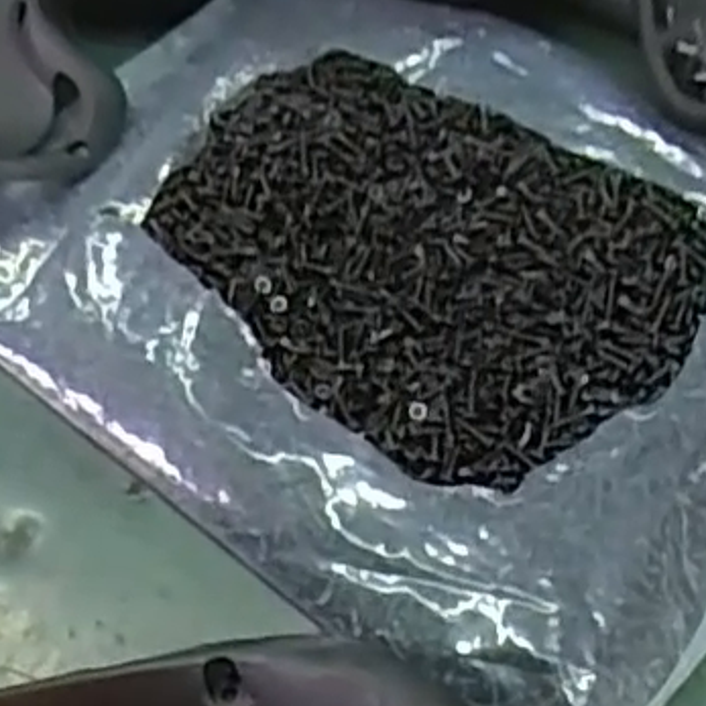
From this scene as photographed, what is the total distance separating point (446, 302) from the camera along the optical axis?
36.1 centimetres

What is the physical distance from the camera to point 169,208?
0.394 m

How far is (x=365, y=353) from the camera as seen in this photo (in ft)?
1.158

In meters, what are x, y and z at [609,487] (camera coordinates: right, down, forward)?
(0.066, 0.035, 0.298)

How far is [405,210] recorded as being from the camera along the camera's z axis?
388mm

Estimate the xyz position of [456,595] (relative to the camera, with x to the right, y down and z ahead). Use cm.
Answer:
(2.6, 6.1, 28.9)

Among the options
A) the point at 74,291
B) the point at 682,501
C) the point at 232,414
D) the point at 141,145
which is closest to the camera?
the point at 682,501

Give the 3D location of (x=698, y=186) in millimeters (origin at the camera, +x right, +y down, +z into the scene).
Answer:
(103, -49, 353)

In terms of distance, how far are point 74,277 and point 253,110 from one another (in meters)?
0.090

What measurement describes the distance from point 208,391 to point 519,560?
10.4cm

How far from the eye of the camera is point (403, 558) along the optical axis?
29.8 cm

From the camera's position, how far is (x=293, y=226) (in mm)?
389

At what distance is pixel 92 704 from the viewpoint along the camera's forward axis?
220mm

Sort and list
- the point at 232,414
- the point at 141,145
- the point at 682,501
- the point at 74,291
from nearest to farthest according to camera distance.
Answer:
the point at 682,501
the point at 232,414
the point at 74,291
the point at 141,145

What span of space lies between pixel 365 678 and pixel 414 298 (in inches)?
6.84

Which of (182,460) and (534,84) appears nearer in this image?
(182,460)

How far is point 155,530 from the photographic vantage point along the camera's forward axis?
333 millimetres

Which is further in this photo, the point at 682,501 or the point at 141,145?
the point at 141,145

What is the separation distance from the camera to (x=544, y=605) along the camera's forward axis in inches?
11.19

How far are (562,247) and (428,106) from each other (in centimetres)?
8.2

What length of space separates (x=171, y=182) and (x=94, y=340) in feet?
0.218

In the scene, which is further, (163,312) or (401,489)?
(163,312)

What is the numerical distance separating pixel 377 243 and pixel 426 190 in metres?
0.024
